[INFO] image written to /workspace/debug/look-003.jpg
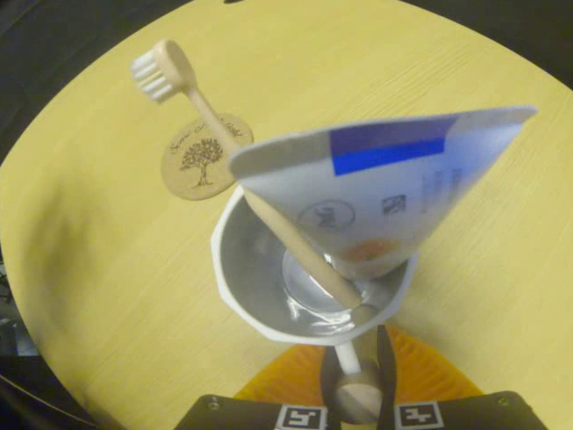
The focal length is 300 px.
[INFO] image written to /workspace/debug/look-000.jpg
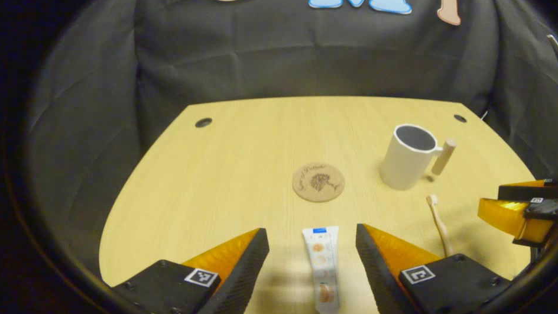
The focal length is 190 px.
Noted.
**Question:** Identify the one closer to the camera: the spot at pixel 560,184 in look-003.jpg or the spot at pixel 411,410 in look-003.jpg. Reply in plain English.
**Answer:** Between the spot at pixel 560,184 in look-003.jpg and the spot at pixel 411,410 in look-003.jpg, the one more in the foreground is the spot at pixel 411,410 in look-003.jpg.

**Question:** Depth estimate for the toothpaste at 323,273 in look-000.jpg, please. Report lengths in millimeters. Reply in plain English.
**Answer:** The camera's distance to the toothpaste at 323,273 in look-000.jpg comes out to 208 millimetres.

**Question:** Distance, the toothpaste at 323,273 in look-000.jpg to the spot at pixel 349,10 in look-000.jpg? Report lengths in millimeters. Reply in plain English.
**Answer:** The vector from the toothpaste at 323,273 in look-000.jpg to the spot at pixel 349,10 in look-000.jpg has a length of 874 millimetres.

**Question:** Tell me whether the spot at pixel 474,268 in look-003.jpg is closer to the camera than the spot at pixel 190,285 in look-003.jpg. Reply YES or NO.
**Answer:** YES

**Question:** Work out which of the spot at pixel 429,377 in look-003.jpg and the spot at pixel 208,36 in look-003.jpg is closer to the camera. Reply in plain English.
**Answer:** Looking at the spot at pixel 429,377 in look-003.jpg and the spot at pixel 208,36 in look-003.jpg, what sits nearer the lens is the spot at pixel 429,377 in look-003.jpg.

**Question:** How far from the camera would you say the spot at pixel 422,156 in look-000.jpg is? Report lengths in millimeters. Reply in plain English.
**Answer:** In camera coordinates, the spot at pixel 422,156 in look-000.jpg has a depth of 227 millimetres.

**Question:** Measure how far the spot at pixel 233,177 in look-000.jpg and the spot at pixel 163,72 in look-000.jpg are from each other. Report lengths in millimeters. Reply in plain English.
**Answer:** The distance of the spot at pixel 233,177 in look-000.jpg from the spot at pixel 163,72 in look-000.jpg is about 776 millimetres.

